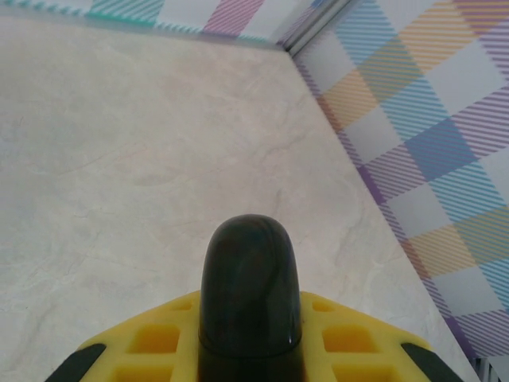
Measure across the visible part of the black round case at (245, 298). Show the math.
Physical span ≈ 2.1 cm
Endpoints: (200, 298), (299, 298)
Apparent span = 299 − 200 = 99 px
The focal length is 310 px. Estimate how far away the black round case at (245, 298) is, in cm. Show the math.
Depth = focal length × physical span / apparent span = 310 × 2.1 / 99 = 6.6 cm
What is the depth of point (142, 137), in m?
0.32
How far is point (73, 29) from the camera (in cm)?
32.2
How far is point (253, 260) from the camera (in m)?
0.06
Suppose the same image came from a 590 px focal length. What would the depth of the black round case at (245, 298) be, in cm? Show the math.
Depth = focal length × physical span / apparent span = 590 × 2.1 / 99 = 12.5 cm
